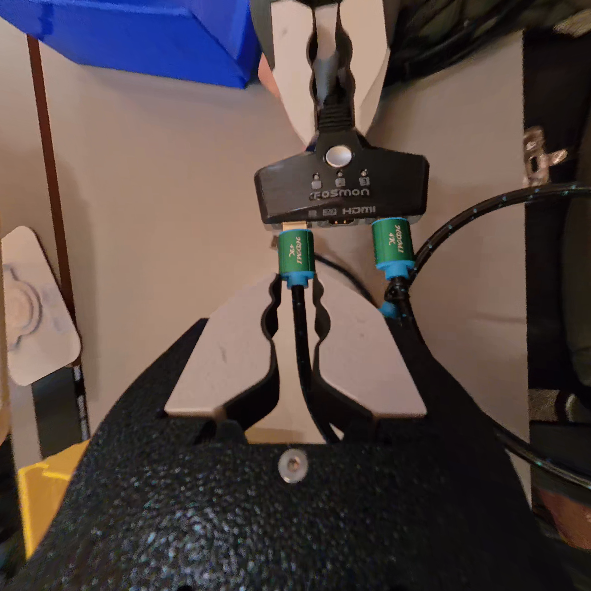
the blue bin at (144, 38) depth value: 9.5 in
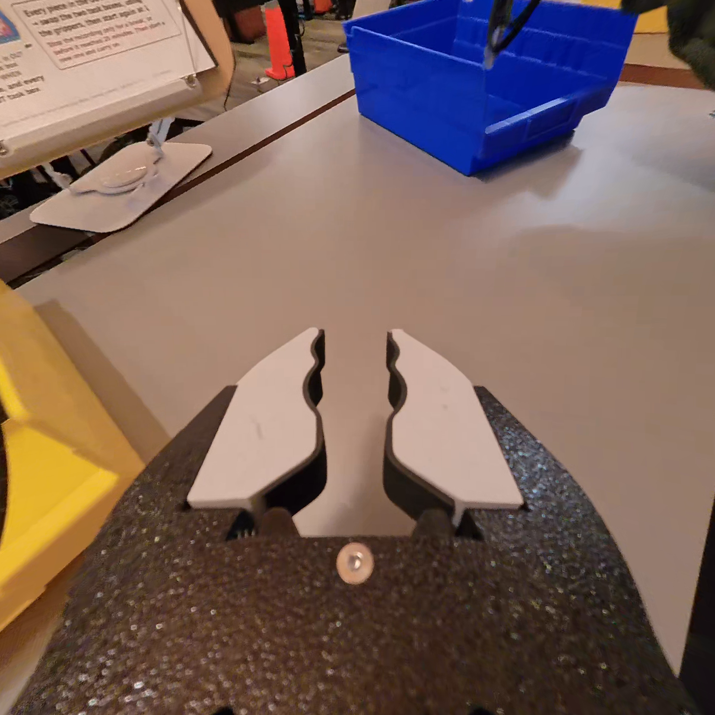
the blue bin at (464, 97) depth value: 12.1 in
